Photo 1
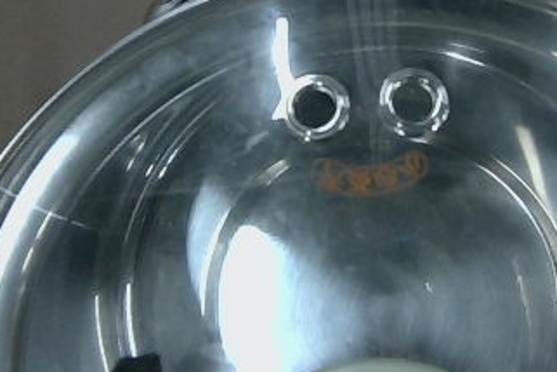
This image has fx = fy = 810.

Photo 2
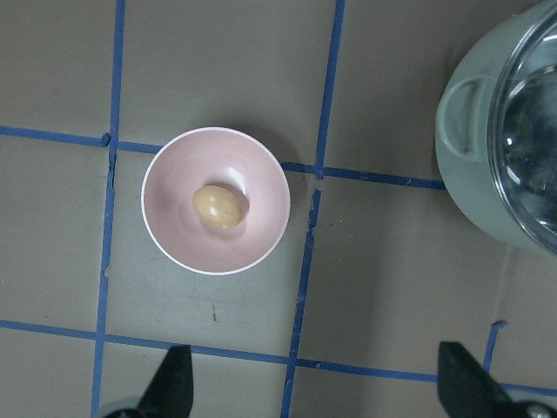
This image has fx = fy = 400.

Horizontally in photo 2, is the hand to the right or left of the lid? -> left
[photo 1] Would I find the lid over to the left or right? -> right
